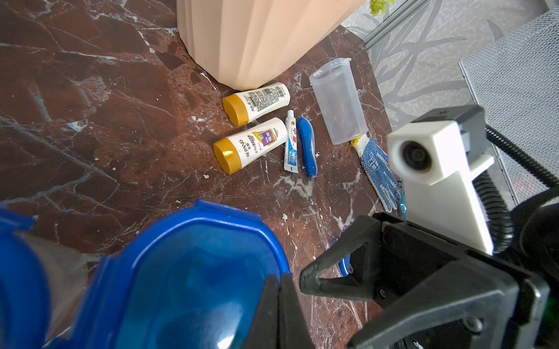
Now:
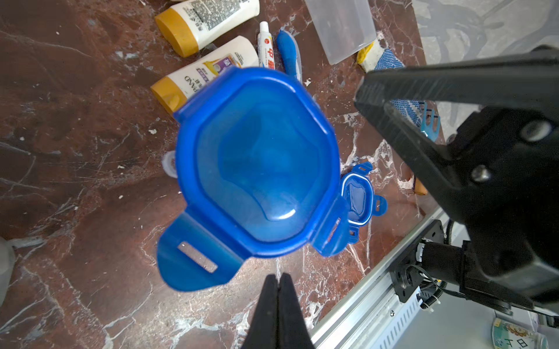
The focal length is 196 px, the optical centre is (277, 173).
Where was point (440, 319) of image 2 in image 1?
out of view
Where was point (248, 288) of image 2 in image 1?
hidden
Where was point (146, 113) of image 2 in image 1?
[203, 162]
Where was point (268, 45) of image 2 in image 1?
[293, 126]
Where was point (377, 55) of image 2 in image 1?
[365, 142]
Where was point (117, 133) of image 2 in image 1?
[180, 174]
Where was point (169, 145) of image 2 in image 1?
[216, 189]
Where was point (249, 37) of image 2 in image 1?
[281, 119]
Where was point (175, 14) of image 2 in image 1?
[238, 98]
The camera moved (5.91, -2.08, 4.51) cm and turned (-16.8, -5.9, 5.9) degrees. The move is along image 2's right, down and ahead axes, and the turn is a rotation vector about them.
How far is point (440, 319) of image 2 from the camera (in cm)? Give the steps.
Same point in image 1: out of view, so can't triangulate
Estimated depth ≈ 42.8 cm
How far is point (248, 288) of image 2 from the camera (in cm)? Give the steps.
Same point in image 1: hidden, so can't triangulate
Estimated depth ≈ 23.3 cm
